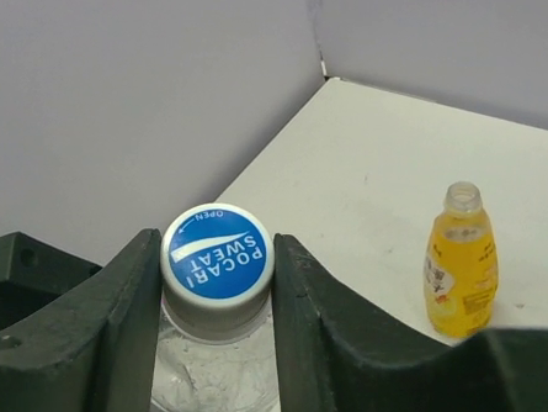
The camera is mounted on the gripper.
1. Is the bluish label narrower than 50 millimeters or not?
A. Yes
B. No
A. Yes
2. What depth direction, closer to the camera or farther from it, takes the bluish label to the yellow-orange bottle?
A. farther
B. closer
A. farther
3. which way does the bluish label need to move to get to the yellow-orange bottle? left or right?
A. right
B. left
A. right
